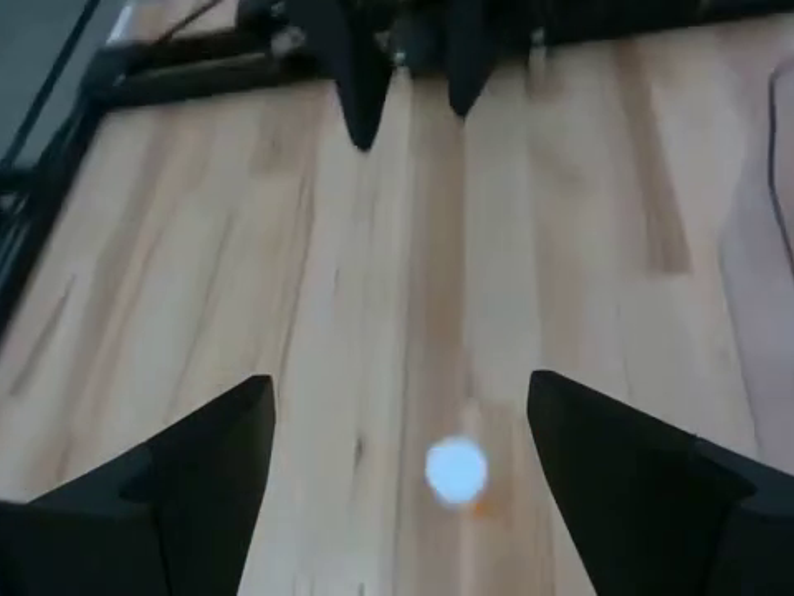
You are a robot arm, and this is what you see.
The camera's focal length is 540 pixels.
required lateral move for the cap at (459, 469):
right
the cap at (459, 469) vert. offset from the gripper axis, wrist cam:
down 8.9 centimetres
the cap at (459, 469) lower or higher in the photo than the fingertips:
lower
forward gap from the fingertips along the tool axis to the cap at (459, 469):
9.4 centimetres
